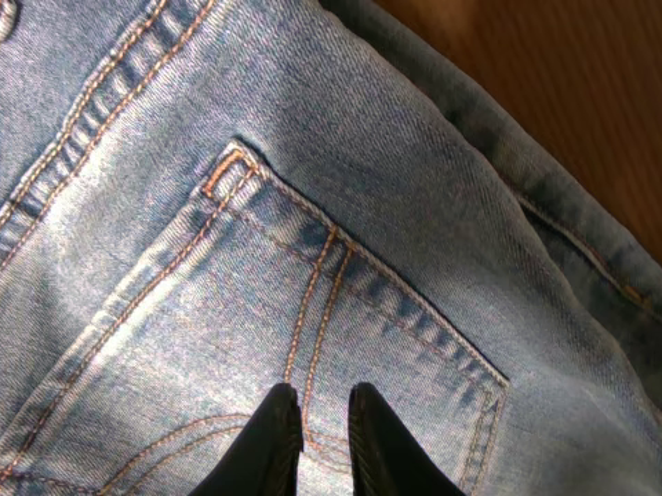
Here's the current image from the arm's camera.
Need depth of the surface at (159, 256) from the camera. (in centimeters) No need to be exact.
11 cm
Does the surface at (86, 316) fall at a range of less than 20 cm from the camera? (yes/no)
Yes
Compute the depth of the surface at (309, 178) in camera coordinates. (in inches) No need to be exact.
4 in
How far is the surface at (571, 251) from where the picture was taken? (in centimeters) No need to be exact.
14 cm
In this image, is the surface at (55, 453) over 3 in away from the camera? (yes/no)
Yes
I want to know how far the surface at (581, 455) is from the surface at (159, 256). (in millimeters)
161 mm
